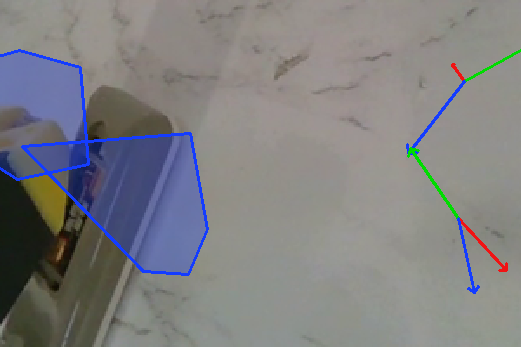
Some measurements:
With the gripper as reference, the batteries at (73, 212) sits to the left.
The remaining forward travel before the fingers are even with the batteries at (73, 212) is five inches.
